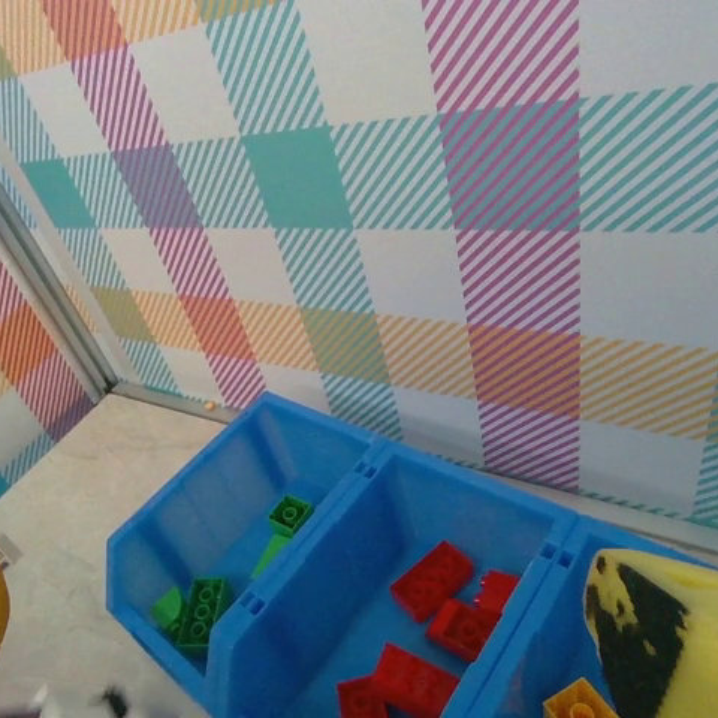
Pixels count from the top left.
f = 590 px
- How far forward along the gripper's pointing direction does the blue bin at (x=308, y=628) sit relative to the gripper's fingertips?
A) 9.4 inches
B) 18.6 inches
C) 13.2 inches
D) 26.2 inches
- A
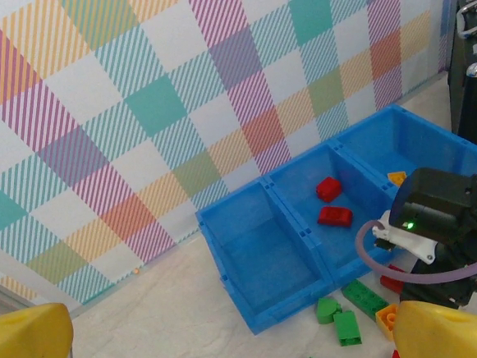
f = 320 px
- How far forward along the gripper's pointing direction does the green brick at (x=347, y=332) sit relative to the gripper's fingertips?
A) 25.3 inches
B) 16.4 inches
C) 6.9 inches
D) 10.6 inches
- D
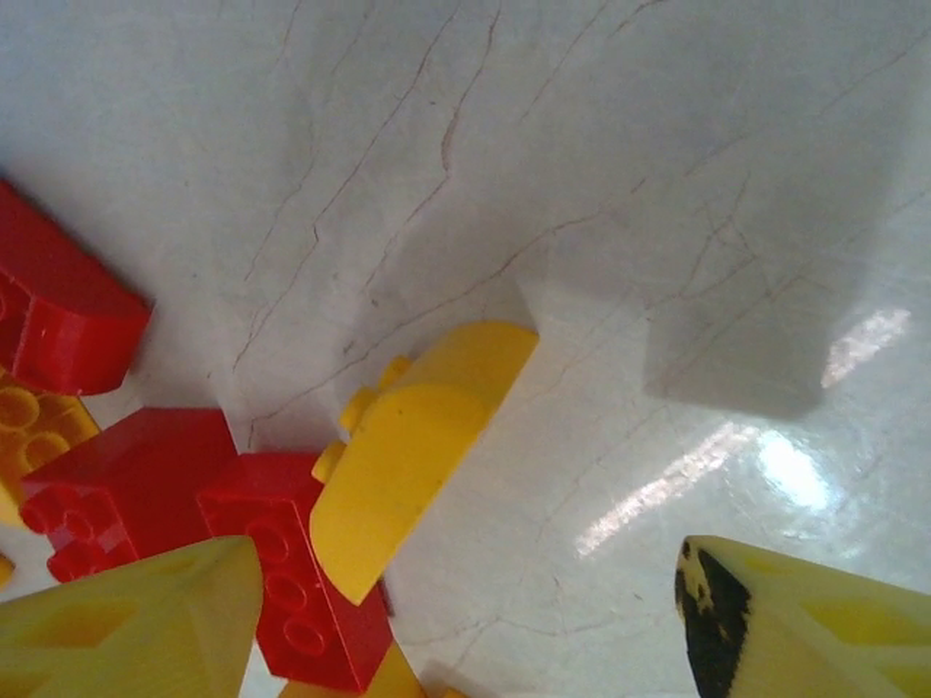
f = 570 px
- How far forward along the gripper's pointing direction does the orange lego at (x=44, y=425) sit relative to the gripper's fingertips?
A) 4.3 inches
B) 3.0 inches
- B
